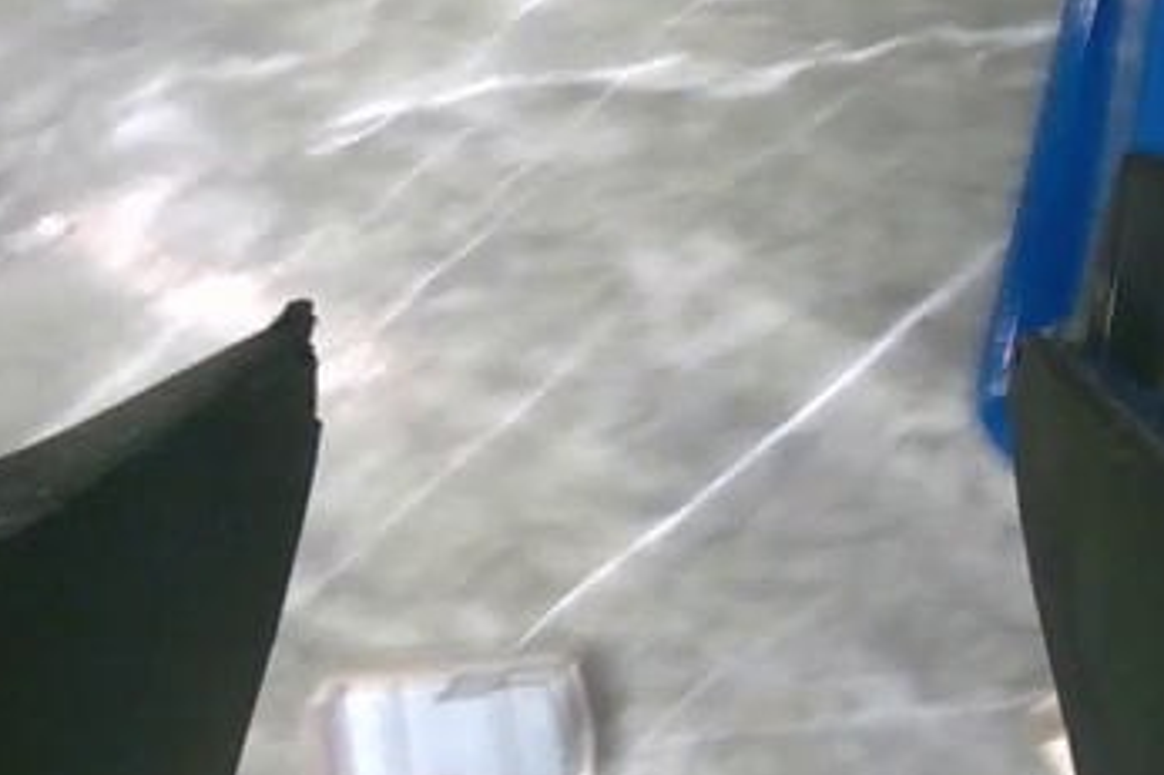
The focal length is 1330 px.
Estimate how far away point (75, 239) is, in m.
0.291
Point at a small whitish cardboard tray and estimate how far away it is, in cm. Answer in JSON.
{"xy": [437, 736], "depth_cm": 28.5}
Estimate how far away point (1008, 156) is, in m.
0.280
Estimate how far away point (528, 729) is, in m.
0.282
